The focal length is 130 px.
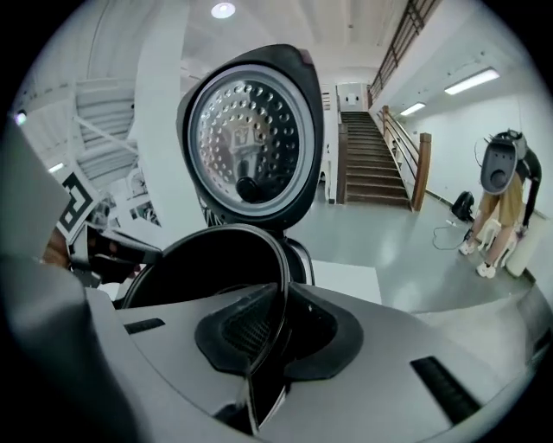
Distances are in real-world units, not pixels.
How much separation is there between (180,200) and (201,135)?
0.733 meters

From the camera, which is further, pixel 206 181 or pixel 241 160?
pixel 206 181

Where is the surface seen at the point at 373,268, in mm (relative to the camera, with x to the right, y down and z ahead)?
(282, 149, 344)

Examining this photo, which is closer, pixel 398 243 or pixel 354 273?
pixel 354 273

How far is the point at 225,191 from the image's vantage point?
0.780ft

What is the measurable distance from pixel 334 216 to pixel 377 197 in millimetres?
913

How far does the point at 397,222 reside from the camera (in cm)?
159.9

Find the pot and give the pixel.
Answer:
[199,264]

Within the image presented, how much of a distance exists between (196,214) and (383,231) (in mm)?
2126

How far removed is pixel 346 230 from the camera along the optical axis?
1669 mm

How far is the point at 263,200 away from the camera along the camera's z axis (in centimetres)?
21.8

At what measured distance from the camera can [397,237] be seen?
1406 millimetres

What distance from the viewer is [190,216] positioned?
788 millimetres

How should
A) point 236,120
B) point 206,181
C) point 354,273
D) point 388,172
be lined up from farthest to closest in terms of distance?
point 388,172 → point 354,273 → point 206,181 → point 236,120

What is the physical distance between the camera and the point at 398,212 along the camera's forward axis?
176.1 cm

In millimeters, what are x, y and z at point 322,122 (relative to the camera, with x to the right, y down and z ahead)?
(42, -104, 116)

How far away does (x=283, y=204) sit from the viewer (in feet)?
0.656

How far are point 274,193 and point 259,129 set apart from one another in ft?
0.315
